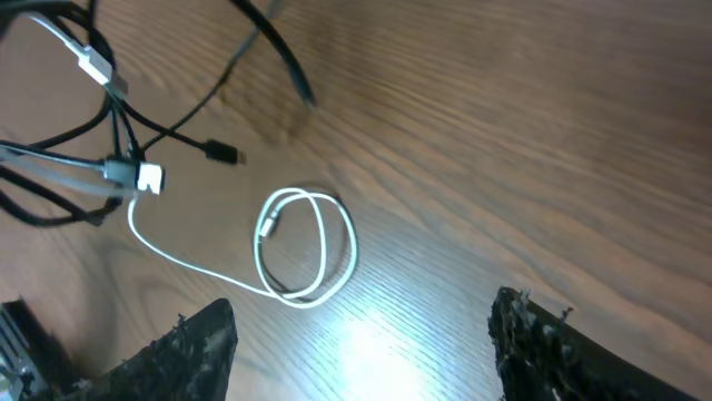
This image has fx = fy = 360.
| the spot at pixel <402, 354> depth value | 274 mm. |
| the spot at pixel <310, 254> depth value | 317 mm. |
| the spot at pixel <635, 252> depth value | 215 mm. |
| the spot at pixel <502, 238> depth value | 248 mm. |
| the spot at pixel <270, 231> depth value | 339 mm. |
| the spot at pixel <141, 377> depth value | 59 mm. |
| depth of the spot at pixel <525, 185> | 245 mm. |
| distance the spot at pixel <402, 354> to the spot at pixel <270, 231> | 158 mm. |
